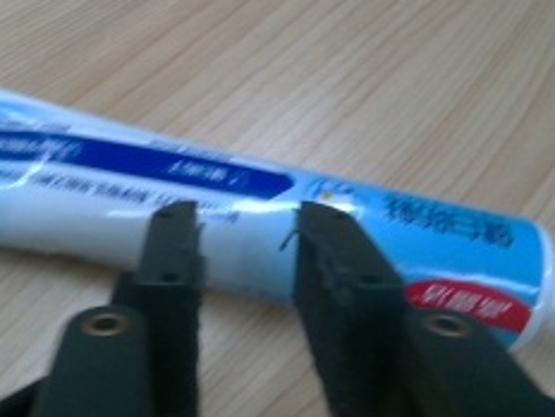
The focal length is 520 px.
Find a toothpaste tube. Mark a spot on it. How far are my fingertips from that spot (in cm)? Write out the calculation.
Where the fingertips would meet: pixel (261, 263), depth ≈ 11.2 cm
Toothpaste tube: pixel (15, 173), depth ≈ 14.6 cm
Ahead = object depth − fingertip depth = 14.6 − 11.2 = 3.4 cm
Right of the fingertips ≈ -6.6 cm
Down from the fingertips ≈ -2.5 cm
Distance = √(ahead² + right² + down²) = √(3.4² + (-6.6)² + (-2.5)²) = 7.8 cm
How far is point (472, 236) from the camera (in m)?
0.129
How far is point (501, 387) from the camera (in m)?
0.063
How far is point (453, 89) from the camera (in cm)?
19.7
